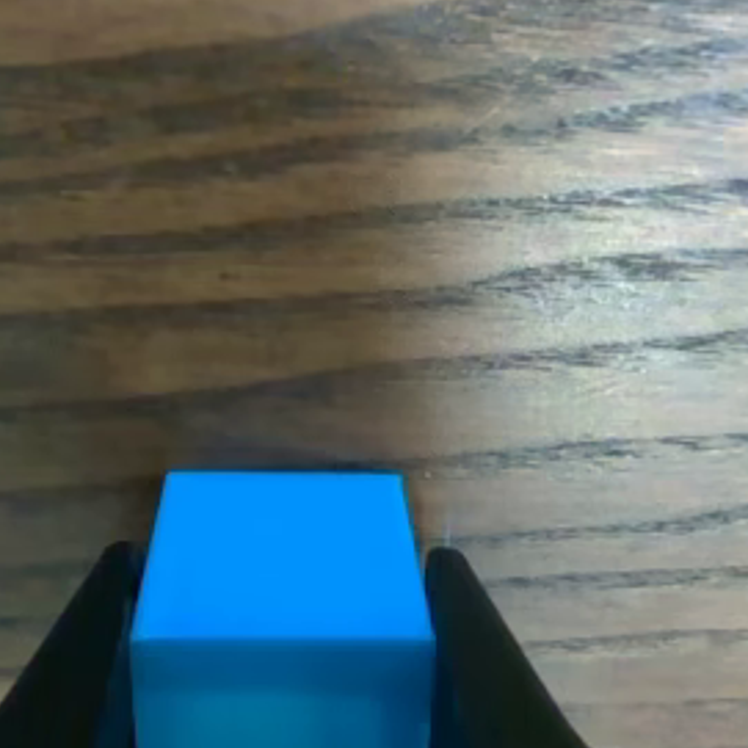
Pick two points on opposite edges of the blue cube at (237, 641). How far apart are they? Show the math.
Physical size ≈ 2.5 cm
Edges: (133, 641), (431, 641)
Apparent size = 431 - 133 = 298 px
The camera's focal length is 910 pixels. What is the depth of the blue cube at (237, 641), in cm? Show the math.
Depth = focal length · physical size / apparent size = 910 · 2.5 / 298 = 7.6 cm
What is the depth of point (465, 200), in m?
0.087
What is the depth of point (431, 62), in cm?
8.2
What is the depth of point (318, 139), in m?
0.085
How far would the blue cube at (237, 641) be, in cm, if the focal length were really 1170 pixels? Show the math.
Depth = focal length · physical size / apparent size = 1170 · 2.5 / 298 = 9.8 cm
